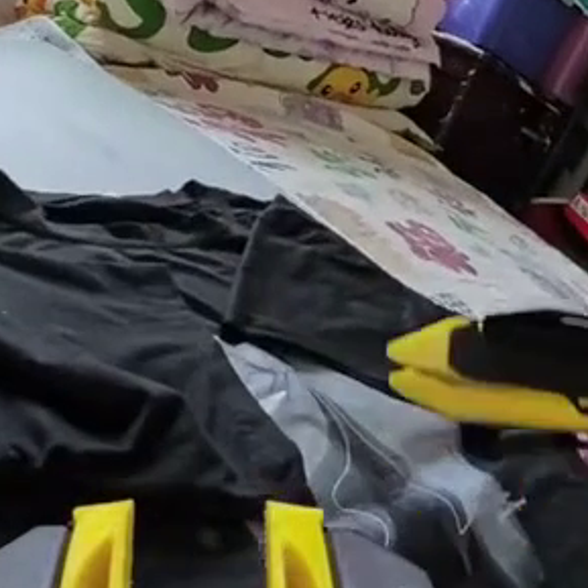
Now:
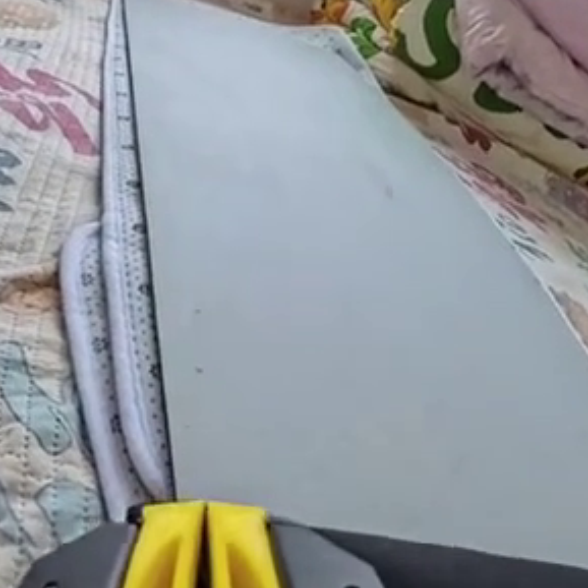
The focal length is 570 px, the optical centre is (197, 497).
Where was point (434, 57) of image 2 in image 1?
[139, 17]
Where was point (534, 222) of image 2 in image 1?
[272, 141]
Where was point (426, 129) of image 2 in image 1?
[147, 86]
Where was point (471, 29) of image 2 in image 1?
out of view
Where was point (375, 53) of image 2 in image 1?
[82, 30]
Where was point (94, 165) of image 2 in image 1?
out of view
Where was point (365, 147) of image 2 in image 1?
[79, 118]
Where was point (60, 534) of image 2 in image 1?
out of view
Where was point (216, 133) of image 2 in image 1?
out of view
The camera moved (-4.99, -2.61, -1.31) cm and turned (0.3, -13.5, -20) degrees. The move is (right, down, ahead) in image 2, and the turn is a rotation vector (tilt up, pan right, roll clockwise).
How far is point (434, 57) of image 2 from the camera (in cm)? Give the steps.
Match in image 1: (139, 17)
Lens distortion: too large to triangulate
Depth by eye: about 92.8 cm
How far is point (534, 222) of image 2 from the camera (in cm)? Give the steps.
Match in image 1: (272, 141)
Lens distortion: too large to triangulate
Depth by eye: about 82.7 cm
